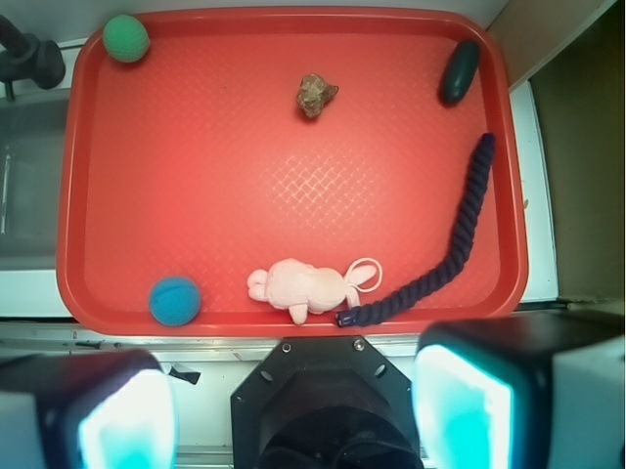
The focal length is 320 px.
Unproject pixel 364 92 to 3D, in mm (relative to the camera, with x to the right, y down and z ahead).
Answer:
(63, -137, 297)

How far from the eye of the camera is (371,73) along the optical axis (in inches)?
11.78

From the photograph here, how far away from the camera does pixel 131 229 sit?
0.917 ft

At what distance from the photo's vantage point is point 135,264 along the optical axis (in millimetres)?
277

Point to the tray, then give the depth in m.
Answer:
(275, 195), 0.286 m

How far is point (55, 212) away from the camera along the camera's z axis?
11.14 inches

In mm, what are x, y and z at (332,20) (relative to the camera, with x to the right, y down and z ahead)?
(33, -206, 293)

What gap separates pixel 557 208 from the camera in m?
0.295

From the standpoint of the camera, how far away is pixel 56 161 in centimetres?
28.6

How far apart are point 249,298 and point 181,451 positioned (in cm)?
14.7

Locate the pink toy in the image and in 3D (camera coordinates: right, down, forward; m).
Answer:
[298, 285], at (0.001, 0.036, 0.253)

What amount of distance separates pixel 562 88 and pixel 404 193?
18.1cm

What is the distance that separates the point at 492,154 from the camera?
287mm

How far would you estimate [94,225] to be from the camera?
0.279m

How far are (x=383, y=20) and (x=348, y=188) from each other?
166 mm

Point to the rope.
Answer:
[460,245]

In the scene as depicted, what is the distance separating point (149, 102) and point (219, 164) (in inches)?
3.53
